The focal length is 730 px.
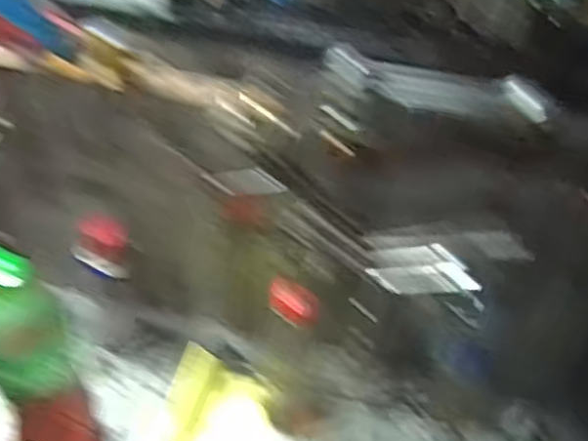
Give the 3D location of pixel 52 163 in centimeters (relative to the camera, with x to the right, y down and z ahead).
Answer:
(-25.8, -6.1, 77.0)

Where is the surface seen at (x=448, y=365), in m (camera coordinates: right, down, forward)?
(0.157, 0.147, 0.739)

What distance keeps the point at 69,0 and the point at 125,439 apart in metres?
0.423

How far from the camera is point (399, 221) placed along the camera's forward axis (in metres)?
0.652

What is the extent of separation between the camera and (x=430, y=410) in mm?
783

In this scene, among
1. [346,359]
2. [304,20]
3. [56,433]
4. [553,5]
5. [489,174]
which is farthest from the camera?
[346,359]

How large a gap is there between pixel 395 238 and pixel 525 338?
7.94 inches

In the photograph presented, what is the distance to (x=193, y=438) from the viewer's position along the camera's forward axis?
731 millimetres

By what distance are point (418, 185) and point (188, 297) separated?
0.327 m

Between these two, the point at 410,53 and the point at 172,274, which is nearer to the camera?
the point at 410,53

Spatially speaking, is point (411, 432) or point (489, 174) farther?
point (411, 432)

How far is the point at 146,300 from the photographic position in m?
0.836

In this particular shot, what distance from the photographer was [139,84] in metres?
0.598

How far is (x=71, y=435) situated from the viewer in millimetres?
722

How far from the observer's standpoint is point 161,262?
81.4 cm

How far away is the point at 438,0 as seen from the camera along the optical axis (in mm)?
517

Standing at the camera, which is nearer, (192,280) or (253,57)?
(253,57)

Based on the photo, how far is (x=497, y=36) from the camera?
0.519 metres

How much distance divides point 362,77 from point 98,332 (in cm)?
45.1

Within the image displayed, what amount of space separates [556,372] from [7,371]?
1.653 ft

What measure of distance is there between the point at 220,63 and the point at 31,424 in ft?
1.324

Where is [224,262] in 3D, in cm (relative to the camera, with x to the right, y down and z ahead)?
(-7.9, 4.8, 82.4)

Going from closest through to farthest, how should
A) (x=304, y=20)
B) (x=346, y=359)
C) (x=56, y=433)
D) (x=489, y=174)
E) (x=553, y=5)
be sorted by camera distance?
(x=553, y=5) < (x=304, y=20) < (x=489, y=174) < (x=56, y=433) < (x=346, y=359)
